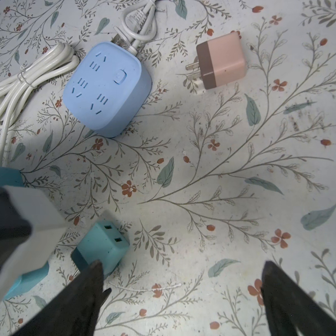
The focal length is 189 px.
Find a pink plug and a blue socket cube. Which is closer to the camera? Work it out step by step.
Pink plug: pixel (221, 59), depth ≈ 19.0 cm
Blue socket cube: pixel (107, 87), depth ≈ 22.4 cm
Comparison: 19.0 < 22.4
Closer: pink plug
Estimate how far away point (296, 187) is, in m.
0.171
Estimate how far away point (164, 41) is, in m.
0.252
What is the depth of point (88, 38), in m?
0.299
